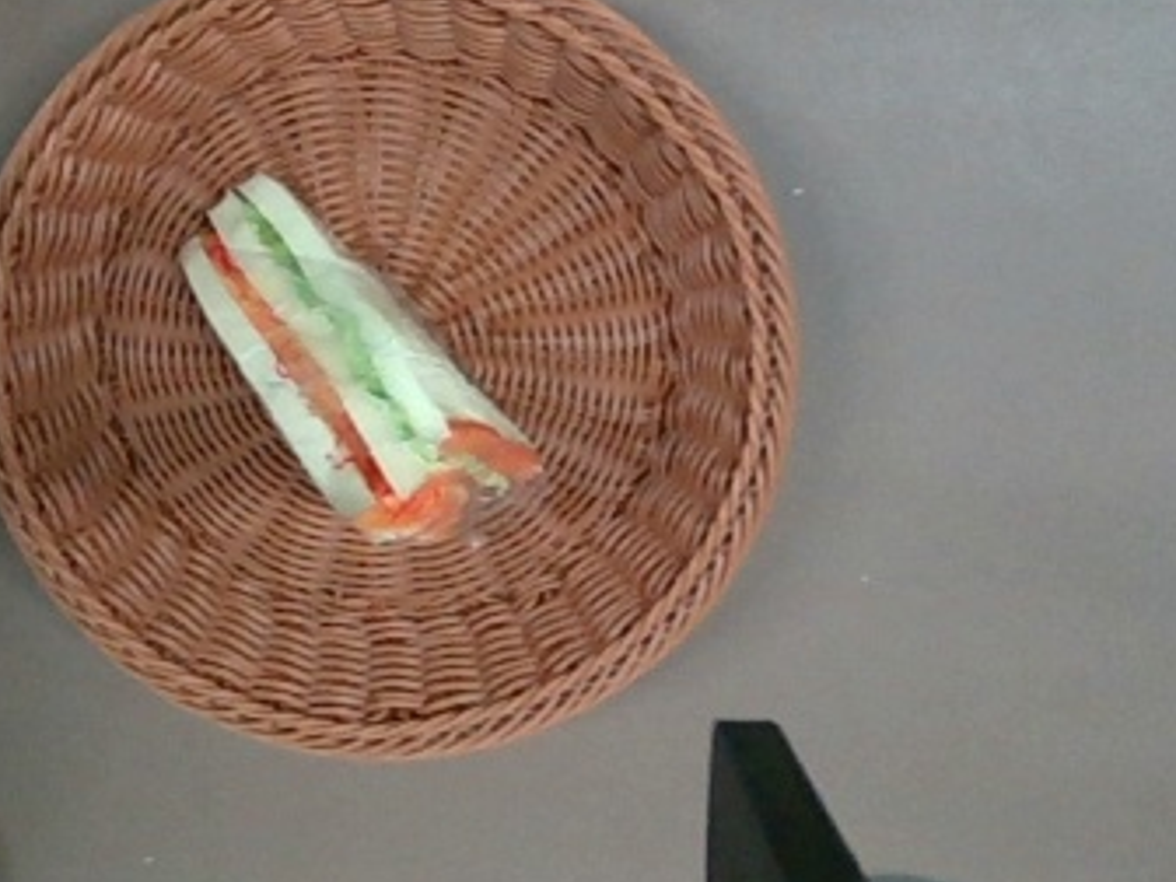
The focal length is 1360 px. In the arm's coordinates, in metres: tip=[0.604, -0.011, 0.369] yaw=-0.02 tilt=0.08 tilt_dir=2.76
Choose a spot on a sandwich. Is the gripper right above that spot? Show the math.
Sandwich: at (351, 351)
Going straight down, the gripper lands at: (456, 317)
Gap right in the image ≈ -0.029 m
Gap up in the image ≈ 0.001 m
Image right, in the arm's axes = (cos(yaw), sin(yaw)) = (cos(-0.02), sin(-0.02)) = (1.000, -0.020)
Image up, in the arm's axes = (-sin(yaw), cos(yaw)) = (0.020, 1.000)
Move = gap right · image right + gap up · image up = -0.029 · (1.000, -0.020) + 0.001 · (0.020, 1.000) = (-0.029, 0.002) m
Target = tip + move = (0.604, -0.011) + (-0.029, 0.002) = (0.575, -0.009) m
Length of the move = √((-0.029)² + 0.002²) = 0.029 m
Lined up (within 0.02 m)? 0.029 ≥ 0.02, so no
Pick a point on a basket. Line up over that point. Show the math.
Basket: at (82, 502)
Going straight down, the gripper lands at: (456, 317)
Gap right in the image ≈ -0.140 m
Gap up in the image ≈ -0.067 m
Image right, in the arm's axes = (cos(yaw), sin(yaw)) = (cos(-0.02), sin(-0.02)) = (1.000, -0.020)
Image up, in the arm's axes = (-sin(yaw), cos(yaw)) = (0.020, 1.000)
Move = gap right · image right + gap up · image up = -0.140 · (1.000, -0.020) + (-0.067) · (0.020, 1.000) = (-0.141, -0.064) m
Target = tip + move = (0.604, -0.011) + (-0.141, -0.064) = (0.463, -0.075) m
Length of the move = √((-0.141)² + (-0.064)²) = 0.155 m
Already lined up (within 0.02 m)? 0.155 ≥ 0.02, so no
